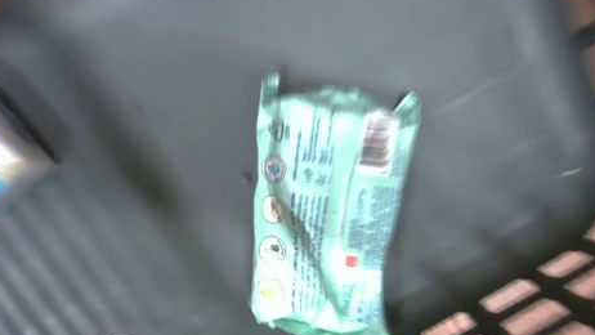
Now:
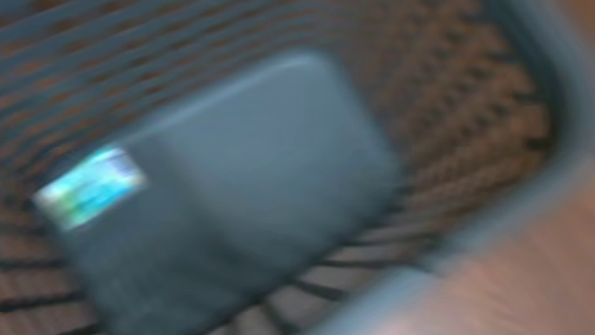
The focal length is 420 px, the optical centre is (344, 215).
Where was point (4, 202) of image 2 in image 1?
out of view
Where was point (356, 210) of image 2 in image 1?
[486, 222]
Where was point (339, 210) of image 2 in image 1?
[452, 221]
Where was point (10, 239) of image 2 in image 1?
out of view
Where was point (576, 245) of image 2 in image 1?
out of view
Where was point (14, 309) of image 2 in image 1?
out of view
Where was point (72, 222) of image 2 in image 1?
out of view
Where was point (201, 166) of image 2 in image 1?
[169, 117]
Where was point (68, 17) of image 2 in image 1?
out of view
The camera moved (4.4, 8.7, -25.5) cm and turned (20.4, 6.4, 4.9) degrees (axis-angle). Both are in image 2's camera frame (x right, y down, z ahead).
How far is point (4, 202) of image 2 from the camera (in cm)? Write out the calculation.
In image 1: out of view, so can't triangulate
Depth by eye ≈ 35.9 cm
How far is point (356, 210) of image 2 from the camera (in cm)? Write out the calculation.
In image 1: (486, 222)
Lens distortion: small
Without the rotation = (486, 222) rotated by (-20.4, -6.4, -4.9) degrees = (449, 365)
Shift in y = 365 − 210 = 155 px
Pixels from centre = 365 − 215 = 150 px
Depth = (focal length × move down − pixels from centre × move ahead) ÷ shift = (420 × 8.7 − 150 × (-25.5)) ÷ 155 = (3654 − (-3825)) ÷ 155 = 7479 ÷ 155 = 48.3 cm
